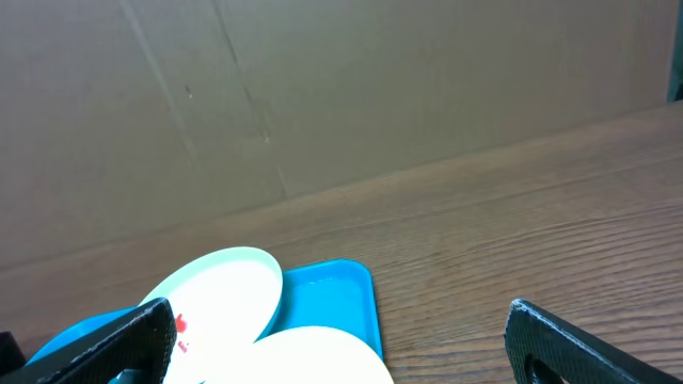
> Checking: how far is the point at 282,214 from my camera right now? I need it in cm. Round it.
It's roughly 60 centimeters from the lens.
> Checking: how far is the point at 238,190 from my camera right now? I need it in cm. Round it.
It's roughly 66 centimeters from the lens.
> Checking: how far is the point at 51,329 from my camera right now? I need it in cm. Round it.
It's roughly 49 centimeters from the lens.
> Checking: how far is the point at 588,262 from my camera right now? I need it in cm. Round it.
It's roughly 32 centimeters from the lens.
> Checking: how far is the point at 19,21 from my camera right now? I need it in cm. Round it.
It's roughly 55 centimeters from the lens.
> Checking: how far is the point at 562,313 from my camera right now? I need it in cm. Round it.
It's roughly 28 centimeters from the lens.
